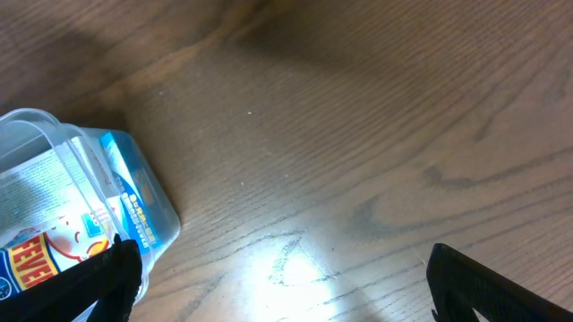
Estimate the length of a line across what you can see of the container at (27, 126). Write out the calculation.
True size ≈ 14.0 cm
Edge pixels: (19, 109), (164, 250)
Size in pixels = √((164 − 19)² + (250 − 109)²) = 202 px
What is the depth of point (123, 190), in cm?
22.7
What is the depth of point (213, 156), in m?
0.260
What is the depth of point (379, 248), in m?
0.265
